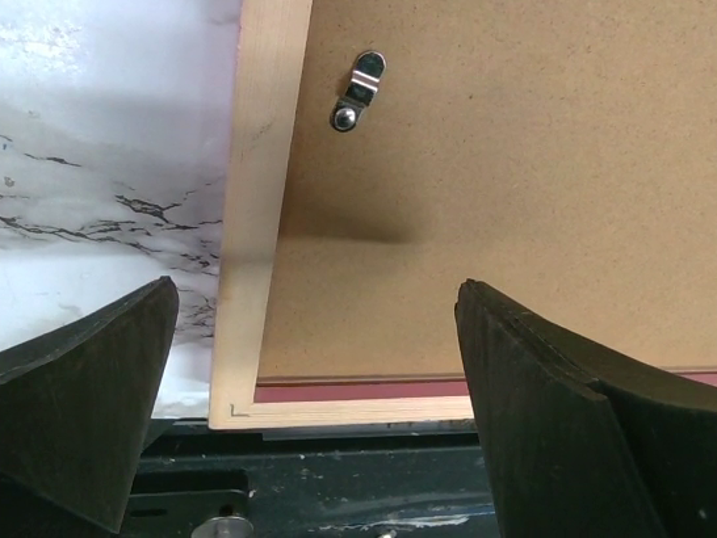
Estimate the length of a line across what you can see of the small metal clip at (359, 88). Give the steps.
True size ≈ 2.4 cm
Edges: (340, 132), (377, 52)
Size in the image = sqrt((377 - 340)^2 + (132 - 52)^2) = 88 px
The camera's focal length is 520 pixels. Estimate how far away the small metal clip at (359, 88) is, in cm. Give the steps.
Depth = focal length * true size / size in the image = 520 * 2.4 / 88 = 14.2 cm
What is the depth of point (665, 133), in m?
0.167
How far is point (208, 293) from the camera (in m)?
0.177
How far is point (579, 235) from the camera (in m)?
0.184
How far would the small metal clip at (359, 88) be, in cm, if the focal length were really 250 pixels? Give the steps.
Depth = focal length * true size / size in the image = 250 * 2.4 / 88 = 6.8 cm
